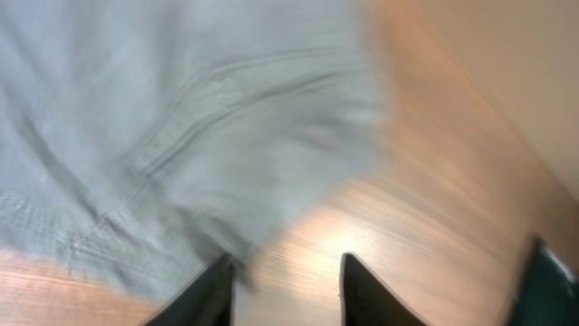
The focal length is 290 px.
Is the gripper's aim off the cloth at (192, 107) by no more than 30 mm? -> No.
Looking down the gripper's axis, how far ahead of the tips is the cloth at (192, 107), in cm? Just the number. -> 9
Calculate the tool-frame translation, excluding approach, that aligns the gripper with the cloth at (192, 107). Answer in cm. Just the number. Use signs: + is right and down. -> [-5, -3]
